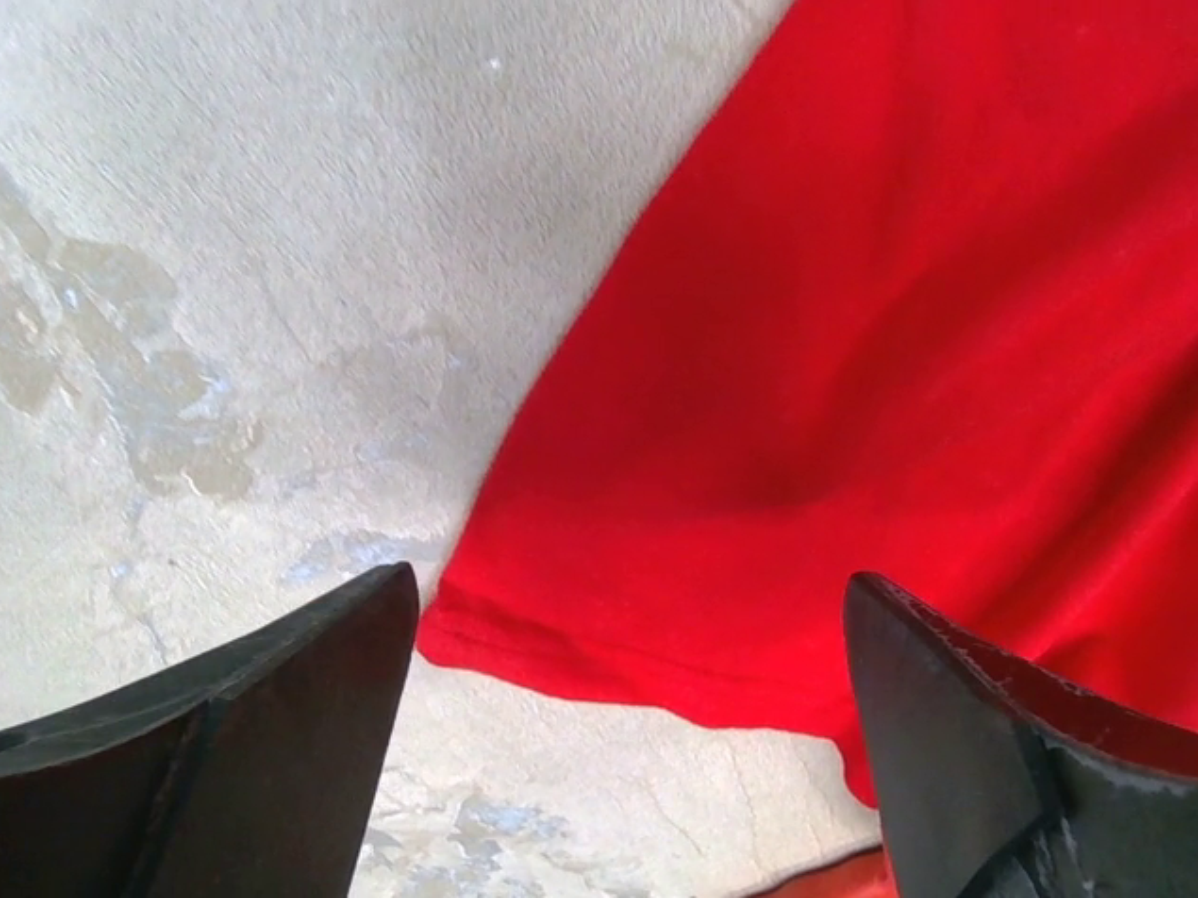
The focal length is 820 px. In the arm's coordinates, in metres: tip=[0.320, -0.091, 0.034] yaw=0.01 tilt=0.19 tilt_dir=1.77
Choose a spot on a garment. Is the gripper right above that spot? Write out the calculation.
Garment: at (1006, 349)
Going straight down, the gripper lands at: (636, 506)
Gap right in the picture ~ 0.064 m
Gap up in the picture ~ 0.037 m
Picture right, in the arm's axes = (cos(yaw), sin(yaw)) = (cos(0.01), sin(0.01)) = (1.000, 0.010)
Picture up, in the arm's axes = (-sin(yaw), cos(yaw)) = (-0.010, 1.000)
Move = gap right * picture right + gap up * picture up = 0.064 * (1.000, 0.010) + 0.037 * (-0.010, 1.000) = (0.064, 0.038) m
Goal = tip + move = (0.320, -0.091) + (0.064, 0.038) = (0.384, -0.053) m
Distance to move = sqrt(0.064**2 + 0.038**2) = 0.074 m
Lined up (within 0.02 m)? 0.074 >= 0.02, so no
